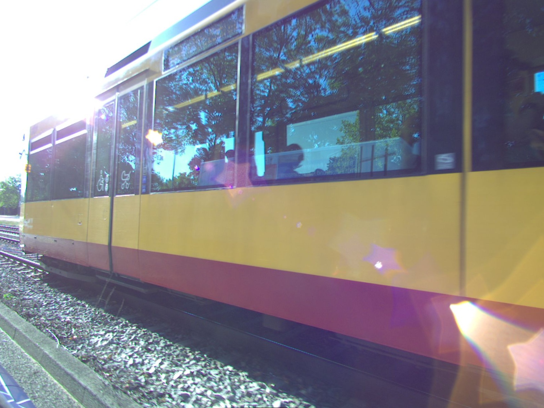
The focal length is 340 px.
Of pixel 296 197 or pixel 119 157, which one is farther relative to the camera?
pixel 119 157

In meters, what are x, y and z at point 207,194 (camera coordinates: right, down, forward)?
(-0.62, -0.09, 3.26)

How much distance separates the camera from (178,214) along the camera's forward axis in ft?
11.6

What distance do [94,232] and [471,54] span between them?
481cm

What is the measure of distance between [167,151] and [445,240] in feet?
11.0

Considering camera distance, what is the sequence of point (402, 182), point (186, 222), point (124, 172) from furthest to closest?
point (124, 172) > point (186, 222) > point (402, 182)

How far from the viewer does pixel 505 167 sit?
1.74 m

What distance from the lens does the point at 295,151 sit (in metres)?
2.55

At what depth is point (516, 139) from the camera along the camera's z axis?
1.69 meters

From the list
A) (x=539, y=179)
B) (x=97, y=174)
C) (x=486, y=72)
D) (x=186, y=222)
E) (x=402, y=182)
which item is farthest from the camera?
(x=97, y=174)

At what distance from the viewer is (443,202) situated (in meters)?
1.91

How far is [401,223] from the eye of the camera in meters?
2.05

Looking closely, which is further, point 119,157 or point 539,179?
point 119,157

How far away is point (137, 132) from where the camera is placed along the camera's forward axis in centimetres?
413

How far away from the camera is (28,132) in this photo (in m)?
7.42

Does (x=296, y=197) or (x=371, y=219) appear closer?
(x=371, y=219)

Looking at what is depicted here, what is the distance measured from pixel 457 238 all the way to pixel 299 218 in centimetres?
105

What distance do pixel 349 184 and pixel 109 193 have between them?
3.57 m

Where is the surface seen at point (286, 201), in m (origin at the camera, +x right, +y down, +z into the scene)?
(0.12, -0.02, 2.66)

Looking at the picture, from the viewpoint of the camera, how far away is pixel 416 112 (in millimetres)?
2078

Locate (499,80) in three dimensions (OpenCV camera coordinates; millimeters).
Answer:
(1188, -630, 1795)

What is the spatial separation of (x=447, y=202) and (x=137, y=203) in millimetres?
3425

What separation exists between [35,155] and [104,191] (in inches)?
142
